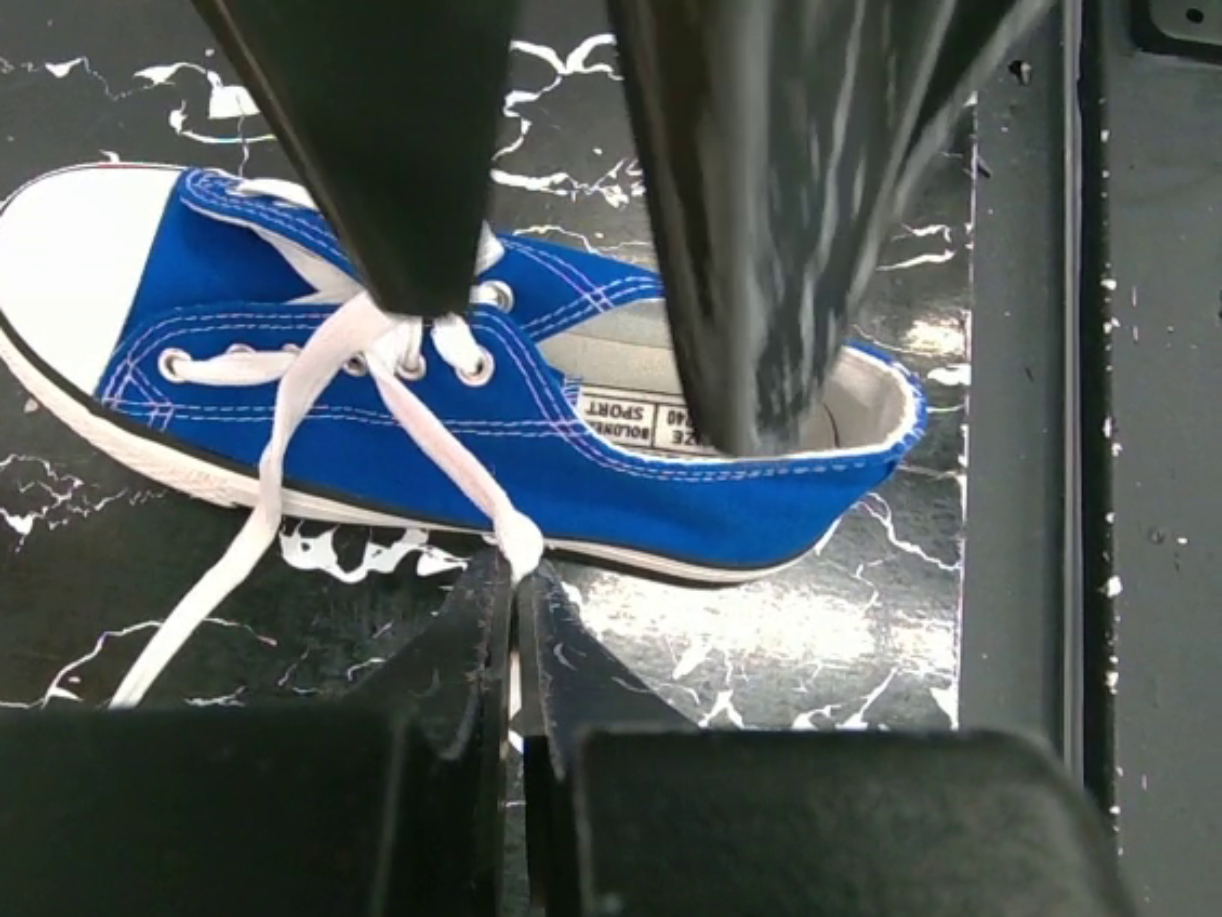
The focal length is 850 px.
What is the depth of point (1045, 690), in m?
0.25
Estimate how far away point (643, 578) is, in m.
0.25
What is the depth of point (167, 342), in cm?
22.0
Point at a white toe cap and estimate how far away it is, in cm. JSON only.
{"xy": [65, 247], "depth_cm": 22.8}
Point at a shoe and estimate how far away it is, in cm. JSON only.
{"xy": [187, 312], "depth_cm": 21.8}
